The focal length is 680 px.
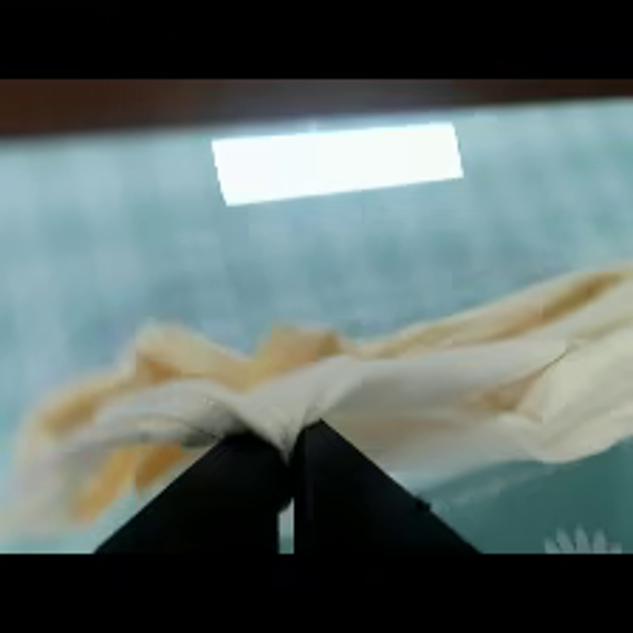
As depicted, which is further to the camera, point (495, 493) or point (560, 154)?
point (560, 154)

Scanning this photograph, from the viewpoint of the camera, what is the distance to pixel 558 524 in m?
0.640

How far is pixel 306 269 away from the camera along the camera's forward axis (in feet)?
2.216

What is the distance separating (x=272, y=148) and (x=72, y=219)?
22.6 centimetres

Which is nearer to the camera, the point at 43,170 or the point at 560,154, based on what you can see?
the point at 43,170

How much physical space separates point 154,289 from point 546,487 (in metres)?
0.419

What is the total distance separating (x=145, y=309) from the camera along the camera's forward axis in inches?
24.12

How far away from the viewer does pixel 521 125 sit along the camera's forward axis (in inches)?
33.50

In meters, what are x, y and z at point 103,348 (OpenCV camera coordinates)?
(-0.166, 0.019, 0.589)

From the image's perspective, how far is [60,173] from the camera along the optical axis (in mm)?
634

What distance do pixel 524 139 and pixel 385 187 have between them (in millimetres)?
223

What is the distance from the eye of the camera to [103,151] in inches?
25.86

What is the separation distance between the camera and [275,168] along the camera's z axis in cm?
70.8

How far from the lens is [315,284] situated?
2.207 ft

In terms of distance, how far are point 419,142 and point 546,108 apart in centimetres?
21.9

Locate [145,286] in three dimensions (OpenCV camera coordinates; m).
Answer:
(-0.136, -0.037, 0.620)

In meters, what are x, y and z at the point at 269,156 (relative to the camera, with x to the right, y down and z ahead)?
(-0.026, -0.180, 0.716)

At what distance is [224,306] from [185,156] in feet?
0.540

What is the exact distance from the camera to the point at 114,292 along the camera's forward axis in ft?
2.000
